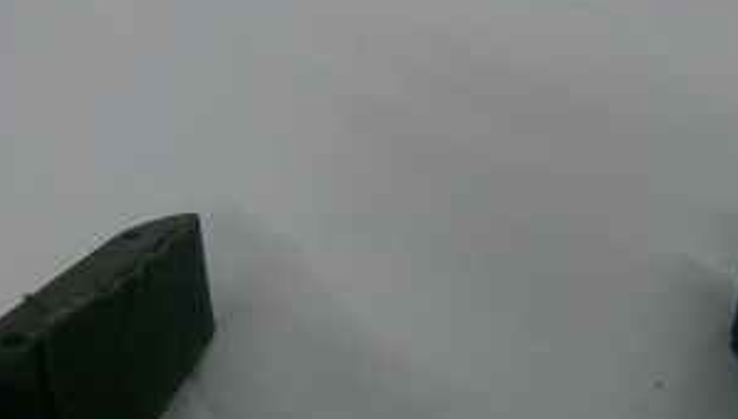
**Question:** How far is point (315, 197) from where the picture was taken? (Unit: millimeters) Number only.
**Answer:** 108

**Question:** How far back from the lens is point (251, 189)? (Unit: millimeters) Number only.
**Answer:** 110

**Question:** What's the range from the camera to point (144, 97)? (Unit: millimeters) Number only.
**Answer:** 120

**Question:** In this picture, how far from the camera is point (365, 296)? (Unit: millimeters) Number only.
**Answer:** 101

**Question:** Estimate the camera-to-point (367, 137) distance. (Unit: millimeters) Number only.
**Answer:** 112

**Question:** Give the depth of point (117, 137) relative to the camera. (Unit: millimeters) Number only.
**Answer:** 117

